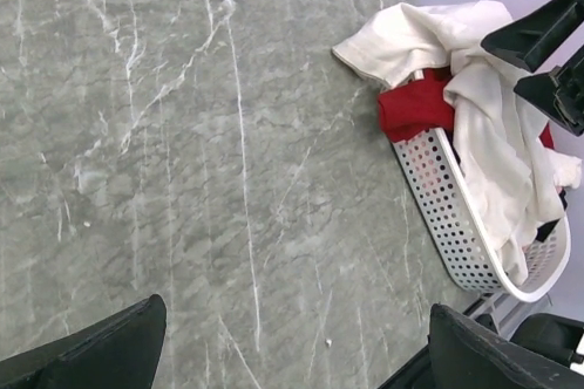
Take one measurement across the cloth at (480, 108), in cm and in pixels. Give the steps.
Physical size ≈ 32.2 cm
Endpoints: (399, 5), (563, 214)
Size in the image = √((563 - 399)² + (214 - 5)²) = 266 px
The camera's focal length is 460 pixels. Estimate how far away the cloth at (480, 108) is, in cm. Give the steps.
Depth = focal length × physical size / size in the image = 460 × 32.2 / 266 = 55.7 cm
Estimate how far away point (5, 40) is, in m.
0.328
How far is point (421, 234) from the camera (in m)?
0.588
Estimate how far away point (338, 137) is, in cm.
52.7
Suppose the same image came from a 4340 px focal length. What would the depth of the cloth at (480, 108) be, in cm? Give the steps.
Depth = focal length × physical size / size in the image = 4340 × 32.2 / 266 = 525.4 cm
